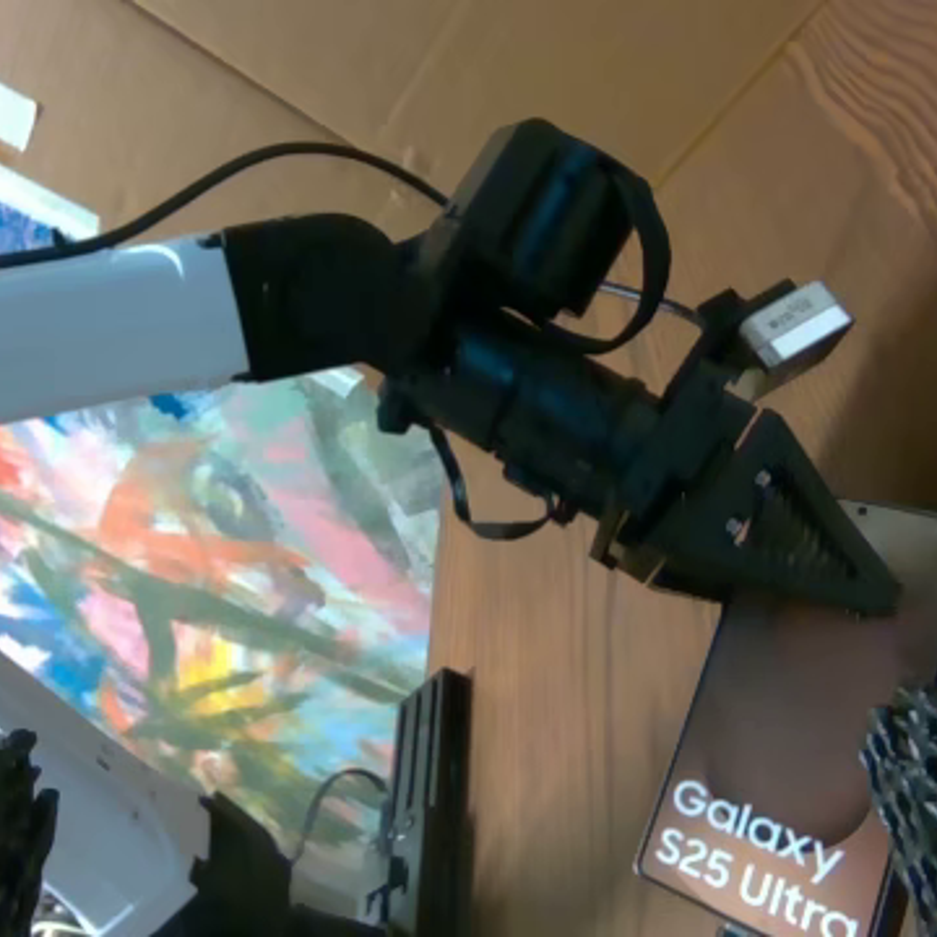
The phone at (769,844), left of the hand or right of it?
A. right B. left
A.
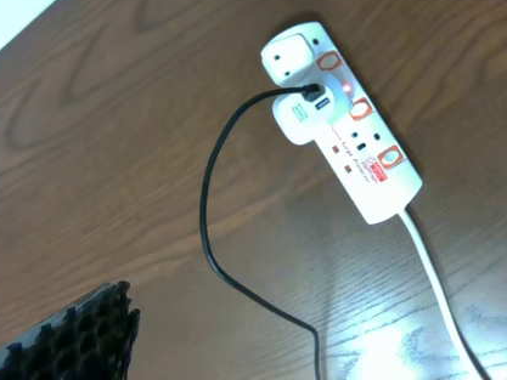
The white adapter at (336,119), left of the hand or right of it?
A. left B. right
B.
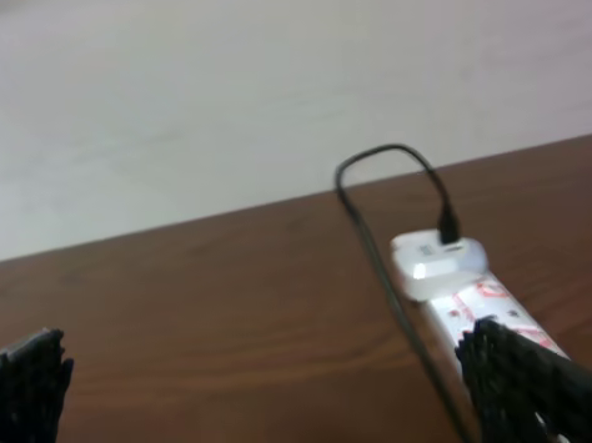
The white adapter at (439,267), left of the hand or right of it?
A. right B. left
A.
